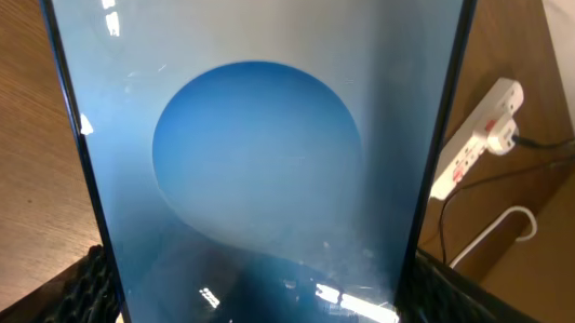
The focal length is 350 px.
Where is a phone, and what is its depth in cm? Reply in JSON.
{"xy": [259, 61], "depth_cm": 7.5}
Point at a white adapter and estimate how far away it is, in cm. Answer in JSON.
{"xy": [489, 129], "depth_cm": 50.4}
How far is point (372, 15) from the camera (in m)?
0.070
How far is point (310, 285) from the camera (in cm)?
9.4
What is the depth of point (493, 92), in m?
0.530
